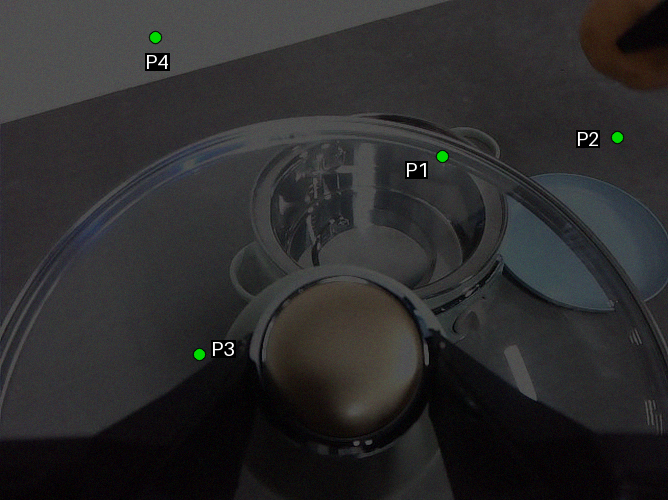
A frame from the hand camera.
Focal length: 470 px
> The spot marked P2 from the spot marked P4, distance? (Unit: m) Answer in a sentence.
That's roughly 0.707 m.
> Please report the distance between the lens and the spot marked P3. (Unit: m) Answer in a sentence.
Its depth is about 0.493 m.
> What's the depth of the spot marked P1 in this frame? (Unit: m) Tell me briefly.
0.200 m, roughly.
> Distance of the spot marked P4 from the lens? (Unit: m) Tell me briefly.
Roughly 0.739 m.
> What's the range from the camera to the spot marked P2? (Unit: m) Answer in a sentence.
It's about 0.681 m away.
